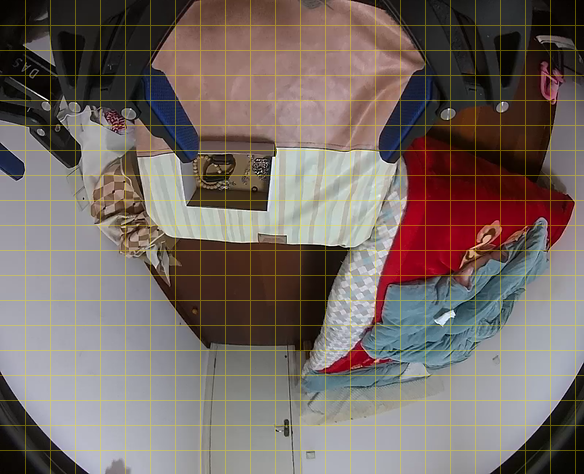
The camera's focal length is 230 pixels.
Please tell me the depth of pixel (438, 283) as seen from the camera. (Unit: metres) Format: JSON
{"value_m": 0.663}
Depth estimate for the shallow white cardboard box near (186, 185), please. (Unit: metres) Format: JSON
{"value_m": 0.411}
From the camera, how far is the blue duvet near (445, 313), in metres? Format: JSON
{"value_m": 0.668}
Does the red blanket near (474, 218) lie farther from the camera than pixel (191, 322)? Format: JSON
{"value": false}
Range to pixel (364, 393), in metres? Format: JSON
{"value_m": 1.618}
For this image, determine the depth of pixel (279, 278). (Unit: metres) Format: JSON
{"value_m": 1.404}
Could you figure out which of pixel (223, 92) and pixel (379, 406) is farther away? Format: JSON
{"value": "pixel (379, 406)"}
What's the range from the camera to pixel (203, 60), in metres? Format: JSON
{"value_m": 0.303}
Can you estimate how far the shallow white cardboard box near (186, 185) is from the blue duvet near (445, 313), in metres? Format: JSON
{"value_m": 0.948}
